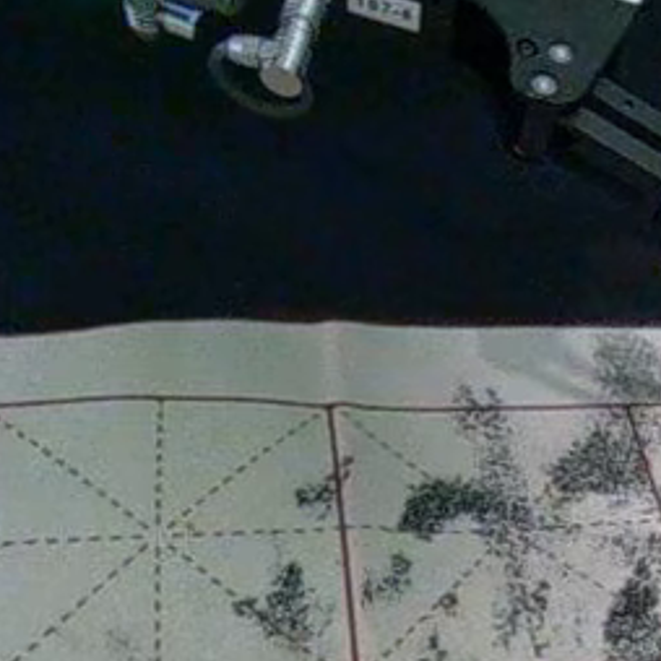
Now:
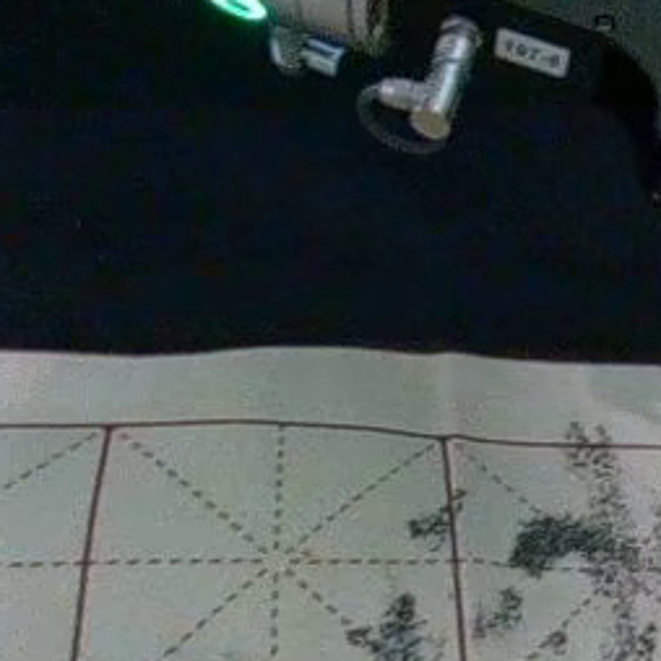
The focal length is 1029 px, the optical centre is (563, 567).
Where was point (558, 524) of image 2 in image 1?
[447, 487]
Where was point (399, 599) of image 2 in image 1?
[286, 569]
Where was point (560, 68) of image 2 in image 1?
[413, 22]
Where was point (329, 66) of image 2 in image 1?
[186, 29]
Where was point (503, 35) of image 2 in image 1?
out of view
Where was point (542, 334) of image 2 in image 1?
[429, 300]
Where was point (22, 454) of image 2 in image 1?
out of view
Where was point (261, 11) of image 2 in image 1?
out of view
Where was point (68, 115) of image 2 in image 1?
out of view
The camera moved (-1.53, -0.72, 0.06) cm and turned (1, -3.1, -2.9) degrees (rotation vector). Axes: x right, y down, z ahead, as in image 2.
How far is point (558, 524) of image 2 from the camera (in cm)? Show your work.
Match in image 1: (447, 487)
Lens distortion: small
Corrected for the turn = (447, 487) rotated by (-1, 3.1, 2.9) degrees = (507, 501)
Shift in x = 507 − 558 = -51 px
Pixels from centre = 507 − 563 = -56 px
Depth = (focal length × move right − pixels from centre × move ahead) ÷ shift = (1029 × (-1.53) − (-56) × 0.06) ÷ (-51) = (-1574.37 − (-3.36)) ÷ (-51) = -1571.01 ÷ (-51) = 30.8 cm
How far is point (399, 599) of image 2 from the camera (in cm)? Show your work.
Match in image 1: (286, 569)
Lens distortion: small
Corrected for the turn = (286, 569) rotated by (-1, 3.1, 2.9) degrees = (345, 574)
Shift in x = 345 − 399 = -54 px
Pixels from centre = 345 − 563 = -218 px
Depth = (focal length × move right − pixels from centre × move ahead) ÷ shift = (1029 × (-1.53) − (-218) × 0.06) ÷ (-54) = (-1574.37 − (-13.08)) ÷ (-54) = -1561.29 ÷ (-54) = 28.9 cm
